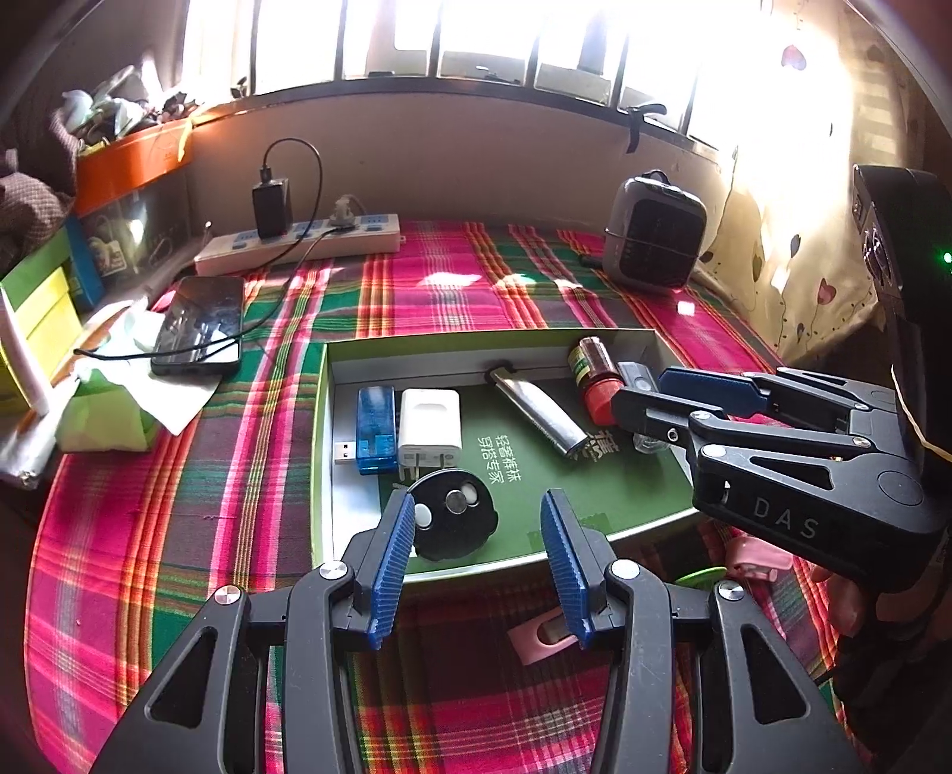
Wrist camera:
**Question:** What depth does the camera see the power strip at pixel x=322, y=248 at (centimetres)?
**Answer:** 35.6 centimetres.

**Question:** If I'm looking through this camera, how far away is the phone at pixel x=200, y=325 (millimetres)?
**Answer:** The phone at pixel x=200, y=325 sits about 232 millimetres away.

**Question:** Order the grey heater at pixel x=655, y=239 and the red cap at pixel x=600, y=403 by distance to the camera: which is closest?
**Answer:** The closer one is the red cap.

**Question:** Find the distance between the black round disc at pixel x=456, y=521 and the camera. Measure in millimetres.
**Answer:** I'd say 156 millimetres.

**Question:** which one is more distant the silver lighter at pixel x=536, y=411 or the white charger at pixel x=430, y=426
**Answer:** Looks like the silver lighter.

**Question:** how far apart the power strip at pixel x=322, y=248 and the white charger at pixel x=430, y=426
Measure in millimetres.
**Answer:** It's about 289 millimetres.

